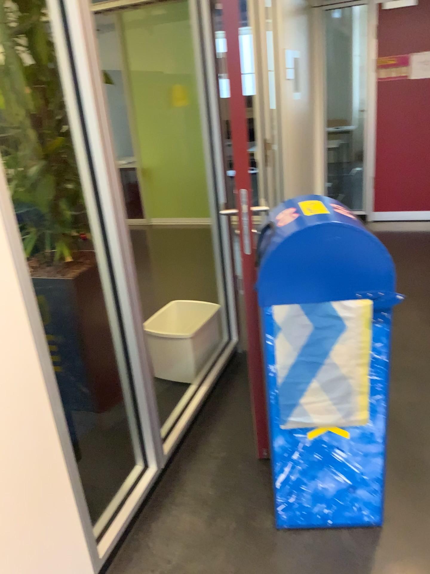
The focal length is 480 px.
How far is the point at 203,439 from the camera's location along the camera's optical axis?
2.13 meters

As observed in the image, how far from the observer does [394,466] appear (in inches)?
74.3

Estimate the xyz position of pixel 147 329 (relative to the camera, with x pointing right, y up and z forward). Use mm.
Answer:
(-343, -253, 2471)

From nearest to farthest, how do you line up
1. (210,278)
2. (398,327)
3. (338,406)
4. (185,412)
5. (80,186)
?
(338,406) → (80,186) → (185,412) → (210,278) → (398,327)

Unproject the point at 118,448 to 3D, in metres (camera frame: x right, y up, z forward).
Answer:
(-0.43, -0.76, 2.15)

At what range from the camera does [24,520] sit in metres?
1.18

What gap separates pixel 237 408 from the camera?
233cm

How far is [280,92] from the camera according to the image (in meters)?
3.42

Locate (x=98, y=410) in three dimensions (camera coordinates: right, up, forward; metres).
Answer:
(-0.55, -0.62, 2.28)

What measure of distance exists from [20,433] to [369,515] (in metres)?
1.18

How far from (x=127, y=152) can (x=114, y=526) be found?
4.94 feet

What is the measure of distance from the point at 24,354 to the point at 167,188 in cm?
136

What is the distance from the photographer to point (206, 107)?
234 cm

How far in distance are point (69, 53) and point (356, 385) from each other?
1.28 m

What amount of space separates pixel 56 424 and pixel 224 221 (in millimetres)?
1522

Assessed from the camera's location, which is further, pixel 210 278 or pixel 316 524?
pixel 210 278

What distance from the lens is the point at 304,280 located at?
132 centimetres

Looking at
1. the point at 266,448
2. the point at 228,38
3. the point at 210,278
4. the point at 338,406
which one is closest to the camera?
the point at 338,406

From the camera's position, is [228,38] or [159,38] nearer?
[159,38]

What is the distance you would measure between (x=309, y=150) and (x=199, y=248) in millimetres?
2258

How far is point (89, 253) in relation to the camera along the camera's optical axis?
226cm

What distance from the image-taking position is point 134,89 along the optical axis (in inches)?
82.4

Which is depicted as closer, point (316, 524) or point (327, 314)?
point (327, 314)
